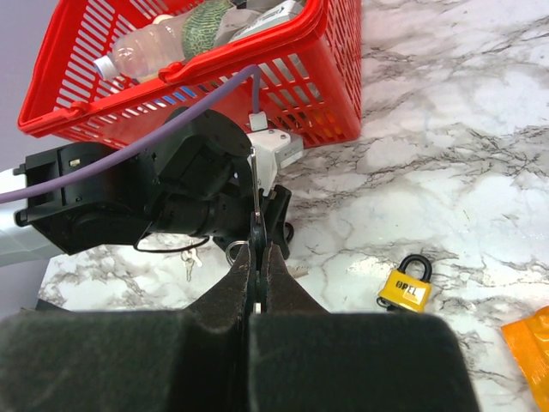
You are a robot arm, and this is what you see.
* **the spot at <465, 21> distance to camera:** 17.5 inches.
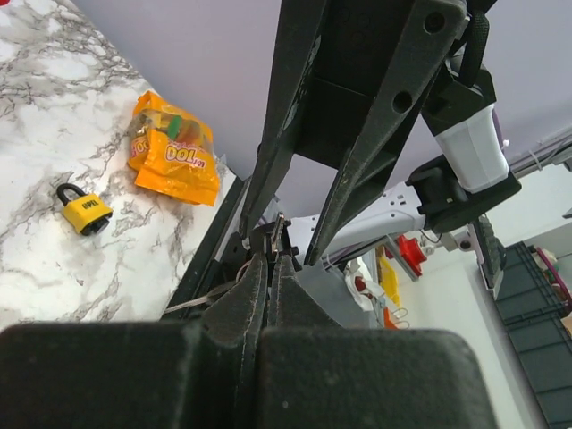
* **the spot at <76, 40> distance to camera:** 22.8 inches.
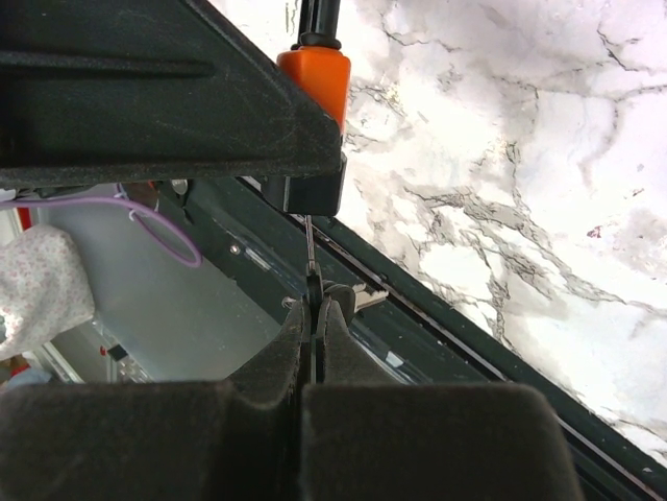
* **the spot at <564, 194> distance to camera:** 9.7 inches.
